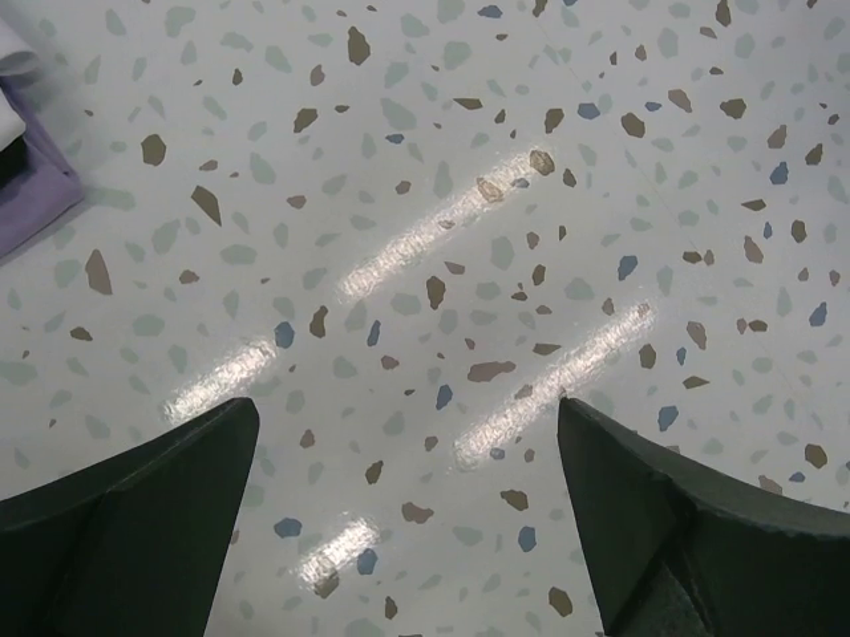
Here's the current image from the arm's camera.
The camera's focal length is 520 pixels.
Which direction, left or right, aligns the end effector with the cloth @ (45, 189)?
left

How far forward along the gripper's axis does the cloth @ (45, 189) sit relative to the gripper's fingertips?
about 16.0 centimetres

